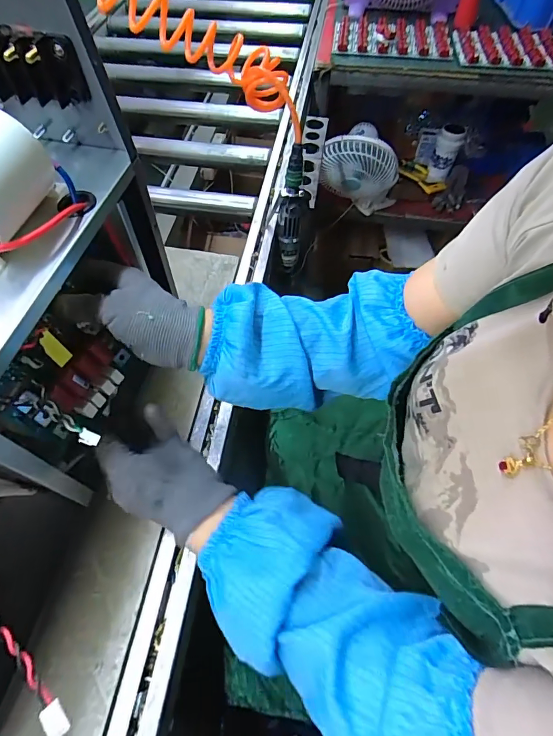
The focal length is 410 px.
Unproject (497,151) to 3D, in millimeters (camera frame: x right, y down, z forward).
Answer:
(650, -647, 1161)

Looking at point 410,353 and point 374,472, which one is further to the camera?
point 374,472

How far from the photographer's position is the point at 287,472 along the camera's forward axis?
560 millimetres

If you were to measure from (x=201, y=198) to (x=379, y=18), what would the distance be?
0.680 meters

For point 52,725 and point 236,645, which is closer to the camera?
point 52,725

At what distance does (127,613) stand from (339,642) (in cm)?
22.1

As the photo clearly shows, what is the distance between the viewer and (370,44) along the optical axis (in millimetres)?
816

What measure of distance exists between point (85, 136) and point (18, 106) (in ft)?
0.192

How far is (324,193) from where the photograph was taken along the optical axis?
1132 mm

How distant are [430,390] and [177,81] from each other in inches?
38.37

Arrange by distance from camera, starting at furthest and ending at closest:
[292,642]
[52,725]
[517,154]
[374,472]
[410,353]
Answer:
[517,154] > [374,472] > [410,353] > [292,642] > [52,725]

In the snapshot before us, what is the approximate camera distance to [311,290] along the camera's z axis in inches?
54.43

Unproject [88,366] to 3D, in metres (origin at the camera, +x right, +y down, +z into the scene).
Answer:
(-0.163, -0.004, 0.342)

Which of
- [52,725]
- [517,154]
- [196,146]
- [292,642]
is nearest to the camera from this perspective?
[52,725]

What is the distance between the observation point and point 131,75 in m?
0.864

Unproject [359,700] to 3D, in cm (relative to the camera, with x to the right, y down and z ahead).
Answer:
(4.8, 19.7, 29.1)

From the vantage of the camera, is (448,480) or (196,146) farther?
(196,146)

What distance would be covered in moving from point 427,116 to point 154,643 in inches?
58.95

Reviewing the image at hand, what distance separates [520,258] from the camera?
0.253 m

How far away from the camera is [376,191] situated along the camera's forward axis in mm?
1031

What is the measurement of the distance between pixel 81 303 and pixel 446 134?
1.133 m

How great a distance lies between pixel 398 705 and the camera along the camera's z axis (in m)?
0.264

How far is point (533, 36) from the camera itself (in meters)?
0.827
